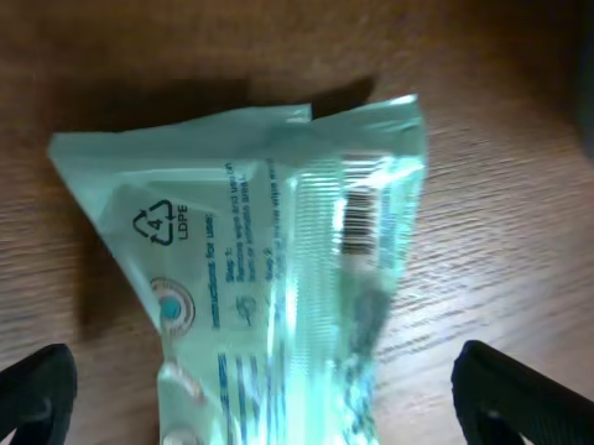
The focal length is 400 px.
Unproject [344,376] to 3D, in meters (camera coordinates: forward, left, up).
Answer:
(0.094, -0.011, -0.036)

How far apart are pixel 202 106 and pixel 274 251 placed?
0.139 ft

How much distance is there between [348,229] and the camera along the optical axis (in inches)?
3.48

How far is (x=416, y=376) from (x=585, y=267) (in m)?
0.082

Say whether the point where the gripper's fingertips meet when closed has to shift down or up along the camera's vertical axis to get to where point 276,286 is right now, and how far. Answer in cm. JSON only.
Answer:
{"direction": "up", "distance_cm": 2.1}

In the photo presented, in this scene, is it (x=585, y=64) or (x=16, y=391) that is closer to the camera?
(x=16, y=391)

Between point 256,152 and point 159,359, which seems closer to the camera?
point 256,152

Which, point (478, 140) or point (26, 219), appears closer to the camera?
point (26, 219)

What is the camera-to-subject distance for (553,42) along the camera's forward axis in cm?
13.0

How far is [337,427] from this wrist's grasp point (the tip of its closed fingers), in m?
0.022

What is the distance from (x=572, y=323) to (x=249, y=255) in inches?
6.19

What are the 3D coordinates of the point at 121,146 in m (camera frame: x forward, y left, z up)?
(0.082, 0.037, 0.016)

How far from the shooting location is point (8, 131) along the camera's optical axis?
0.277 ft

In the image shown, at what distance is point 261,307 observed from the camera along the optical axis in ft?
0.267

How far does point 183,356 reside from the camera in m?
0.083

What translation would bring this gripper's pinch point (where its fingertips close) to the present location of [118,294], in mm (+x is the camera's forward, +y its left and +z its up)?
(7, 40, 15)

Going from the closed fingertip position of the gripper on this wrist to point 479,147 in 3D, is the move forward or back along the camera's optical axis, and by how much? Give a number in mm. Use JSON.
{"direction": "forward", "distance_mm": 36}

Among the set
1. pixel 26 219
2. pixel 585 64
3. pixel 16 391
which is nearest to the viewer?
pixel 16 391

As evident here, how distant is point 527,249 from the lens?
0.493 ft

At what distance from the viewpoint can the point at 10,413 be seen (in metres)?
0.068

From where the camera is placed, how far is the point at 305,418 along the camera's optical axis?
3.57 inches

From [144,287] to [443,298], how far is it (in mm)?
103

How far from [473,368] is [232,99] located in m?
0.084

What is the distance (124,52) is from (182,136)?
0.025m

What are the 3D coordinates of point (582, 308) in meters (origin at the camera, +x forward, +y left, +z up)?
(0.171, -0.117, -0.035)

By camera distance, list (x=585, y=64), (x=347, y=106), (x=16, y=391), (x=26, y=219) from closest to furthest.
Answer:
(x=16, y=391), (x=26, y=219), (x=347, y=106), (x=585, y=64)

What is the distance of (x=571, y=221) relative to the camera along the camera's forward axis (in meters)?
0.154
